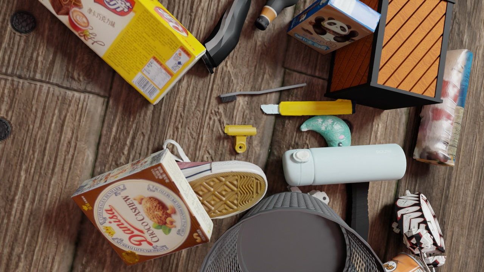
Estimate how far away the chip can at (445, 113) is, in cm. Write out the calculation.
Edges: (454, 50), (433, 164)
Physical span across the view ≈ 23.2 cm
Apparent span = √((454 - 433)² + (164 - 50)²) = 116 px
Focal length ≈ 350 px
Depth = focal length · physical span / apparent span = 350 · 23.2 / 116 = 70.0 cm
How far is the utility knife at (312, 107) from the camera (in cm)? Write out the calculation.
Edges: (261, 110), (354, 106)
Physical span across the view ≈ 17.0 cm
Apparent span = √((354 - 261)² + (110 - 106)²) = 93 px
Depth = focal length · physical span / apparent span = 350 · 17.0 / 93 = 64.0 cm
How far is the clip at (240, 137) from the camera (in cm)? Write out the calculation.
Edges: (224, 131), (256, 131)
Physical span across the view ≈ 5.7 cm
Apparent span = 256 - 224 = 32 px
Depth = focal length · physical span / apparent span = 350 · 5.7 / 32 = 62.3 cm
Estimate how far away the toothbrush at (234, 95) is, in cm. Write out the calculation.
Edges: (219, 99), (306, 84)
Physical span across the view ≈ 15.8 cm
Apparent span = √((306 - 219)² + (99 - 84)²) = 88 px
Depth = focal length · physical span / apparent span = 350 · 15.8 / 88 = 62.8 cm
